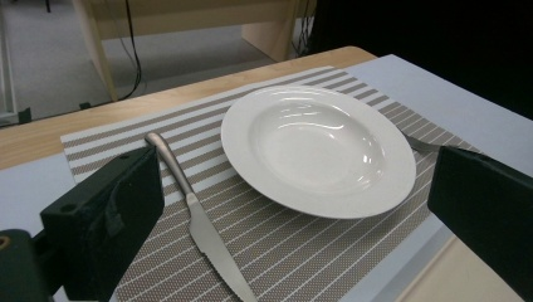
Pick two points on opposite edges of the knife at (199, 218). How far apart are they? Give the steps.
Physical size: about 1.7 cm
Endpoints: (189, 225), (206, 215)
Apparent size = sqrt((206 - 189)^2 + (225 - 215)^2) = 20 px
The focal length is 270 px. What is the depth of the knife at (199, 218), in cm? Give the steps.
Depth = focal length * physical size / apparent size = 270 * 1.7 / 20 = 22.9 cm
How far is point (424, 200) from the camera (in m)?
0.301
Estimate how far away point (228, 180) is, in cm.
28.7
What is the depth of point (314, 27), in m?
1.546
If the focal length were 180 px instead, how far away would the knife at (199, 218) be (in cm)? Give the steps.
Depth = focal length * physical size / apparent size = 180 * 1.7 / 20 = 15.3 cm
